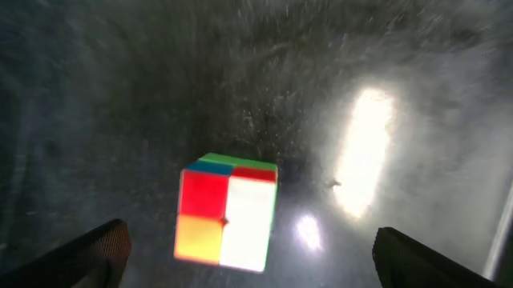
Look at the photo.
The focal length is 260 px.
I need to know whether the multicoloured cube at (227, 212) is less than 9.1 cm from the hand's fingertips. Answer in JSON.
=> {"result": true}
